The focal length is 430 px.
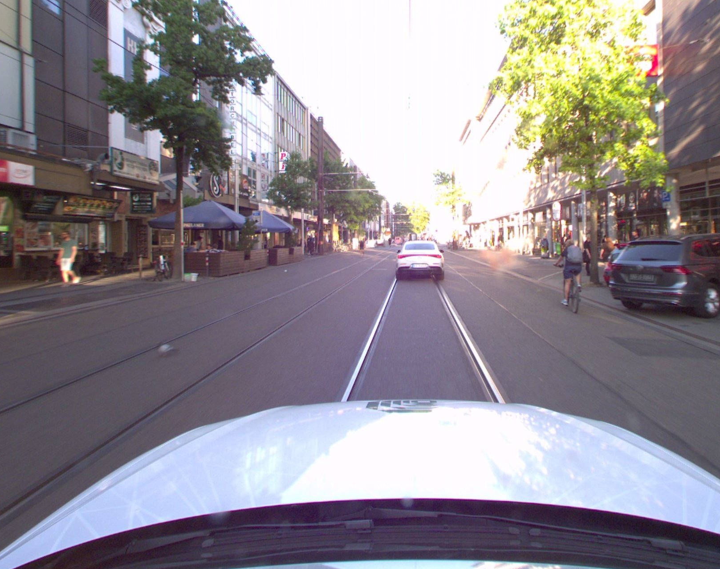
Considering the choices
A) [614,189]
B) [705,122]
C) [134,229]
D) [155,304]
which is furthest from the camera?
[134,229]

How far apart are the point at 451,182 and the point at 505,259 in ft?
95.2

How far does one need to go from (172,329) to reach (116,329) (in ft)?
3.26

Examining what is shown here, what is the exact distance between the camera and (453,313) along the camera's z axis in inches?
343

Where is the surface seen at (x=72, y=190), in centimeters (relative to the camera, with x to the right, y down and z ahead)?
(-893, -300, 1415)

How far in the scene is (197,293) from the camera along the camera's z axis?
13.2m

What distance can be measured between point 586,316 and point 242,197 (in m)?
23.0

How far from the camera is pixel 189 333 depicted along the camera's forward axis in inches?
304

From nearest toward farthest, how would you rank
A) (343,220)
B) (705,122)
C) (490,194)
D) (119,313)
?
(119,313)
(705,122)
(490,194)
(343,220)

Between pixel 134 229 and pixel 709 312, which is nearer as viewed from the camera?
pixel 709 312

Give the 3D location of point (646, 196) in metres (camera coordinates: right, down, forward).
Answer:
(12.38, -3.73, 17.31)

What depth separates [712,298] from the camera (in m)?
8.16

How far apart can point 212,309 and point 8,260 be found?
949 centimetres

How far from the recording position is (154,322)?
28.4ft

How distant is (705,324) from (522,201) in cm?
3013

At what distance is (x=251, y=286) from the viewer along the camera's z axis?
14664 mm

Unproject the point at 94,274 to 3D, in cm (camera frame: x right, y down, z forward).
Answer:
(-1056, -52, 1842)

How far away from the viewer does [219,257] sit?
18233 mm

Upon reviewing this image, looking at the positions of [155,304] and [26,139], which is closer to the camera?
[155,304]

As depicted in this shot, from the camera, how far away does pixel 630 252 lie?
8886 millimetres

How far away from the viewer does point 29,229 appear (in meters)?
15.8

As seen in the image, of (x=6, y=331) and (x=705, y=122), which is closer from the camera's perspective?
(x=6, y=331)

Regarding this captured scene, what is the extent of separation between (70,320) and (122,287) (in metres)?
5.98
